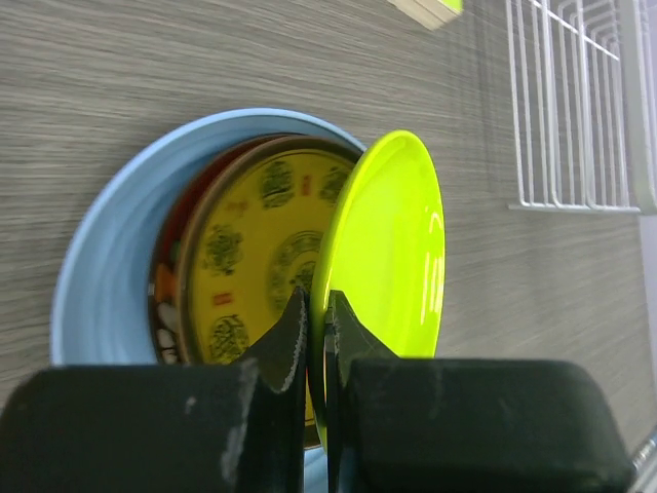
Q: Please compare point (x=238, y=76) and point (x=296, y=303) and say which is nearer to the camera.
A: point (x=296, y=303)
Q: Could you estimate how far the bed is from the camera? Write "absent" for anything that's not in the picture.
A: absent
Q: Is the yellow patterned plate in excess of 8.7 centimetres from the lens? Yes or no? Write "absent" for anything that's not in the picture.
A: yes
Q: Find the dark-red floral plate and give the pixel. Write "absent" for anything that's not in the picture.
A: (x=162, y=298)
